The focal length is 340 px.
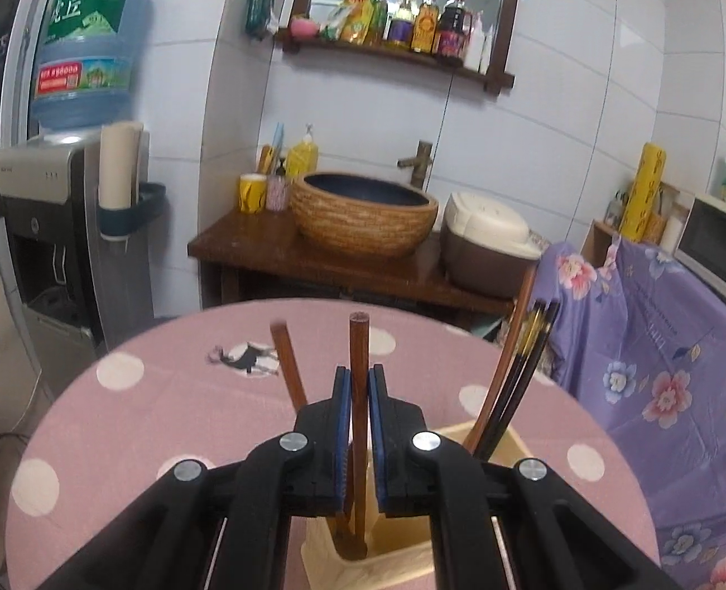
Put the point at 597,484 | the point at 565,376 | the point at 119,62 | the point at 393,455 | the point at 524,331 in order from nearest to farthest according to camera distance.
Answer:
1. the point at 393,455
2. the point at 524,331
3. the point at 597,484
4. the point at 119,62
5. the point at 565,376

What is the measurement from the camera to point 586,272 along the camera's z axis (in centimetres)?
73.5

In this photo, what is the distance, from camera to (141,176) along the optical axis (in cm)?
68.2

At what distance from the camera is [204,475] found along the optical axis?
2.55 inches

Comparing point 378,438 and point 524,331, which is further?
point 524,331

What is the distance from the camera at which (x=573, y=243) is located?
45.68 inches

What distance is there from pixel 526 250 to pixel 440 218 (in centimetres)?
46.5

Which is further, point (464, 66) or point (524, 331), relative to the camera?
point (464, 66)

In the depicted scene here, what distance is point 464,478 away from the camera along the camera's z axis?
0.212ft

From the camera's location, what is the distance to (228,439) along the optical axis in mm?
325

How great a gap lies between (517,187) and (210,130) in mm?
987

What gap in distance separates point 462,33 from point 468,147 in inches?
15.28

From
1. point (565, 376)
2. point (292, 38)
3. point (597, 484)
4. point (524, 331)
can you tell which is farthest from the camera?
point (292, 38)

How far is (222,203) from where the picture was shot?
882mm

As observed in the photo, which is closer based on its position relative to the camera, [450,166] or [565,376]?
[565,376]

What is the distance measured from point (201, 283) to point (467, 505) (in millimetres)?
916

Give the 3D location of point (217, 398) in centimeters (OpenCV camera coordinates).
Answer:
(-17.4, 12.5, 37.0)

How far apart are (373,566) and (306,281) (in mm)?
700

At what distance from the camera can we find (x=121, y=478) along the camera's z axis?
0.787 feet

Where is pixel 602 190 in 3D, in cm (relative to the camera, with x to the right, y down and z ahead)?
(93.1, -40.0, 104.6)

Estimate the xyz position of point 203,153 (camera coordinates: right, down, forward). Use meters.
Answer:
(-0.377, -0.335, 0.699)

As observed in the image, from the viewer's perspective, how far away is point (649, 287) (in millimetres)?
768

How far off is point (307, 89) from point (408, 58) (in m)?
0.336
